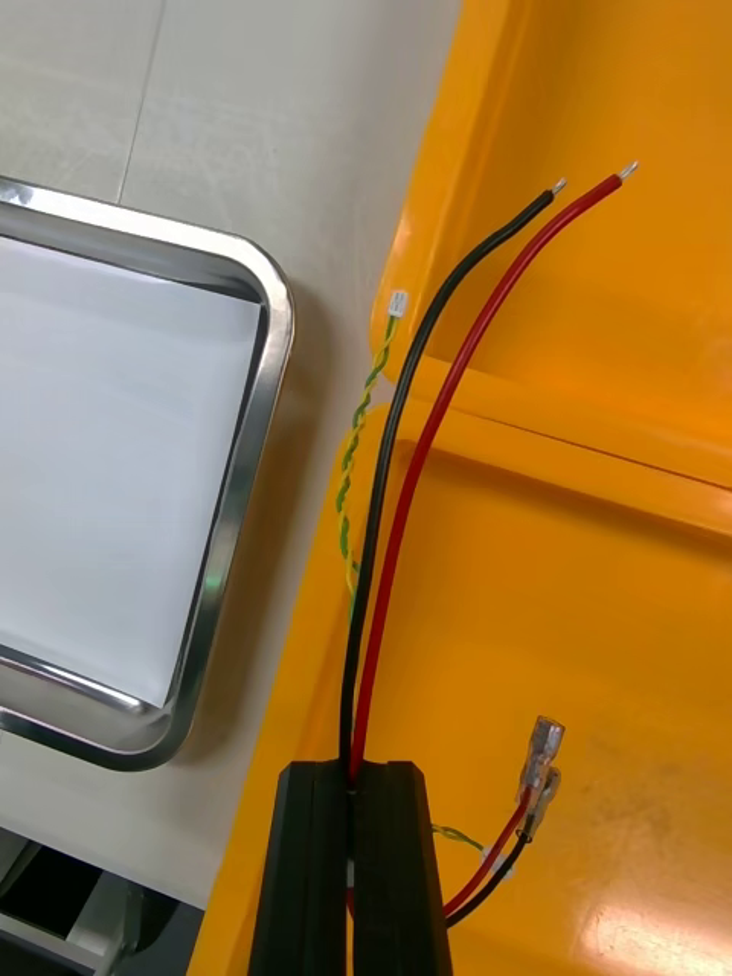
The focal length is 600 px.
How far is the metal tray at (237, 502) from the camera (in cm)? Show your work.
Physical span ≈ 25.7 cm
Edge pixels: (147, 214), (147, 769)
Apparent span = 769 − 214 = 555 px
Distance = focal length × physical span ÷ apparent span = 600 × 25.7 ÷ 555 = 27.8 cm
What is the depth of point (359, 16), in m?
0.270
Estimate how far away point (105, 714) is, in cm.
30.7
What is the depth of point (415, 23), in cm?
26.7
